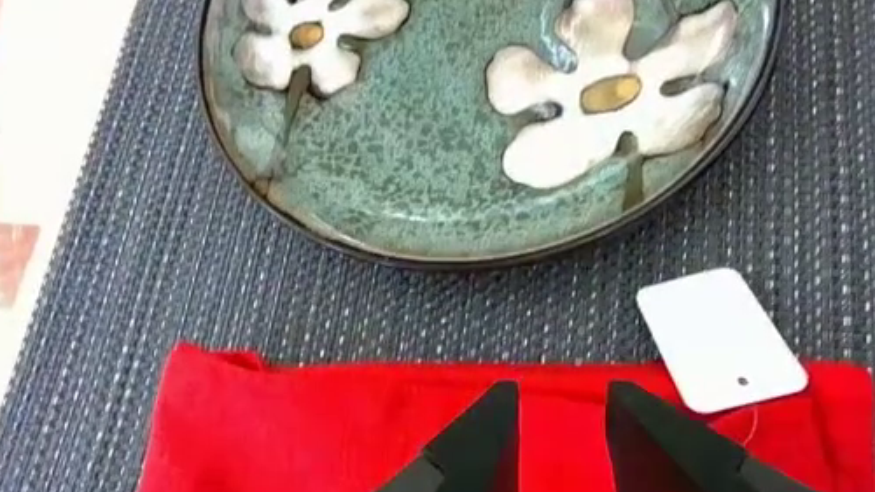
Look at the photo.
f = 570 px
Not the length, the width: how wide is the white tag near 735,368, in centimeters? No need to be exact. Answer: Approximately 3 centimeters
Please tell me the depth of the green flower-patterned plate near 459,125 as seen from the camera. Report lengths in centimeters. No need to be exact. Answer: Approximately 19 centimeters
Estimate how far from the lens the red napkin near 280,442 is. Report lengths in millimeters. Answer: Approximately 176 millimeters
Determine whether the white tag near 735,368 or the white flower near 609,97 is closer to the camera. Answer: The white tag
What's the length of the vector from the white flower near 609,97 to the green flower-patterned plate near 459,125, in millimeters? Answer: Approximately 51 millimeters
